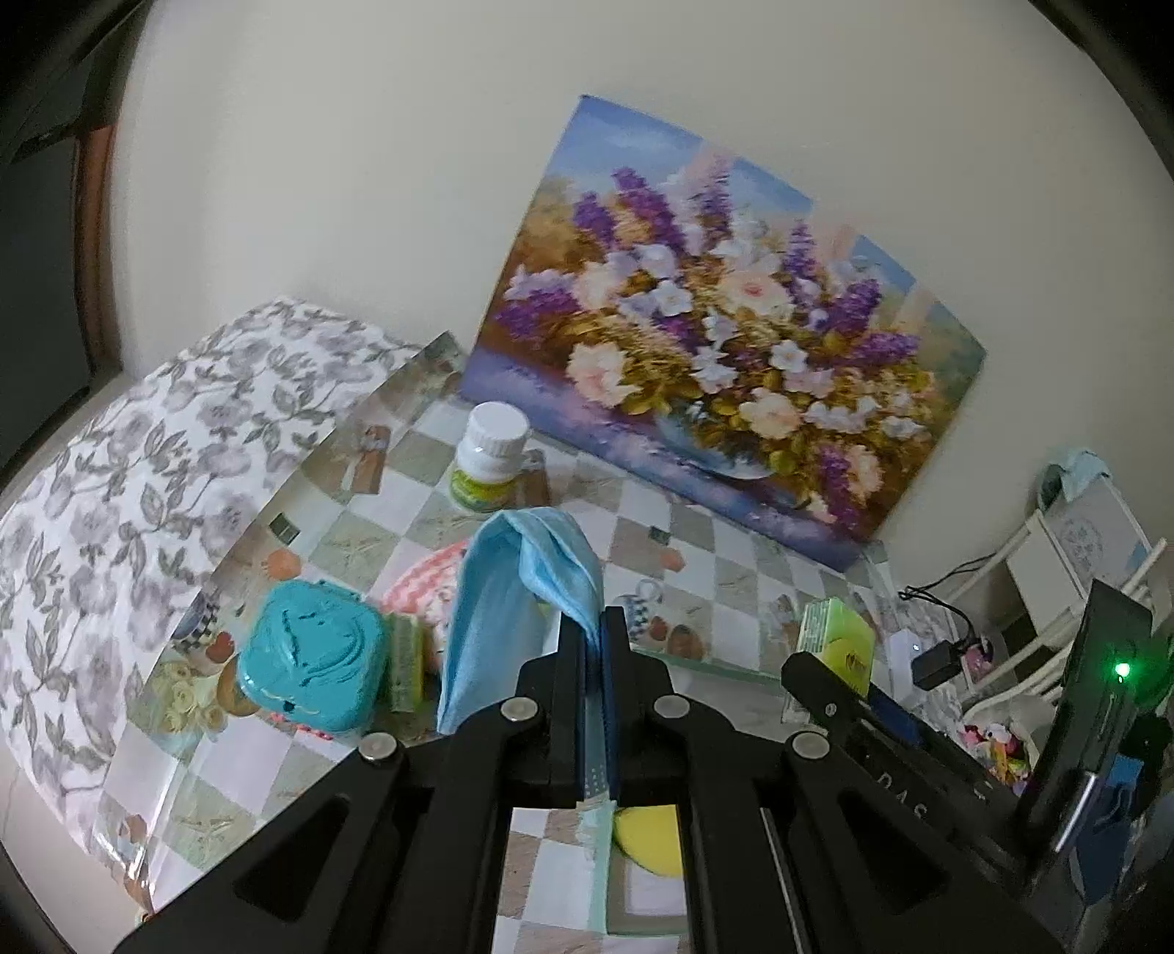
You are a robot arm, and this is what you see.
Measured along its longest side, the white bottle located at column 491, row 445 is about 99 millimeters.
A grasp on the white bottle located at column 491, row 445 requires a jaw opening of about 57 millimeters.
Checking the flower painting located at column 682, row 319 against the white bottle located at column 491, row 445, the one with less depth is the white bottle.
